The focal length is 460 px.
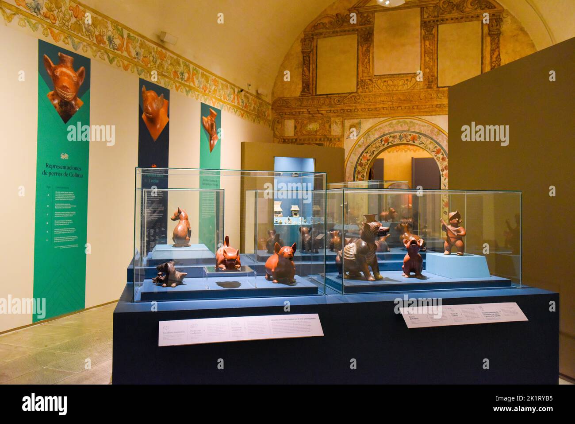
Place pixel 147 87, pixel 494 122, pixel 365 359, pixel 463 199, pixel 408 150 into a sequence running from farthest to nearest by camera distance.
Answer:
pixel 408 150 > pixel 147 87 > pixel 494 122 > pixel 463 199 > pixel 365 359

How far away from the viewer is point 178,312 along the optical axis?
2.81 metres

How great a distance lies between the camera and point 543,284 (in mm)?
4375

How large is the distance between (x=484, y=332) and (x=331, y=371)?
116 centimetres

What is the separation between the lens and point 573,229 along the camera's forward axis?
4.04 metres

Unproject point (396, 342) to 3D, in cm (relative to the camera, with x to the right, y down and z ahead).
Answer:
(75, 89, 315)

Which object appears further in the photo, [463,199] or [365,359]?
[463,199]

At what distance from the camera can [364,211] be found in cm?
359

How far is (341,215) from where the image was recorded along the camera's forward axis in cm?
335

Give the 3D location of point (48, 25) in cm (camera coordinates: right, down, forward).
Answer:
(-288, -224, 556)

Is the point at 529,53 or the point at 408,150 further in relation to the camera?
the point at 408,150

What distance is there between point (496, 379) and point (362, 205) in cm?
158

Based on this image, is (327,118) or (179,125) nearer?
(179,125)

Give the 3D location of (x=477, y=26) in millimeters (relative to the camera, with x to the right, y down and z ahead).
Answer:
(4646, -4532, 11289)

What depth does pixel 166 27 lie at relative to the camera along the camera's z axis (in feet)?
25.6

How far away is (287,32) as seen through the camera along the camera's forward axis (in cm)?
1188

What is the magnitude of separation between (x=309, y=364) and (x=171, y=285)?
1056mm

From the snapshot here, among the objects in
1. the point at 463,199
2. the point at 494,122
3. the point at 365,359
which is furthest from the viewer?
the point at 494,122

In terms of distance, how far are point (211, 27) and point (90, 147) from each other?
12.9ft

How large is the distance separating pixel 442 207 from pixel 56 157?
15.1ft

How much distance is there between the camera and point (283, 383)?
2957 millimetres

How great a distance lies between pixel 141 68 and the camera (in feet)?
24.0

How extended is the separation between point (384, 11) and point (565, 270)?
9.62m
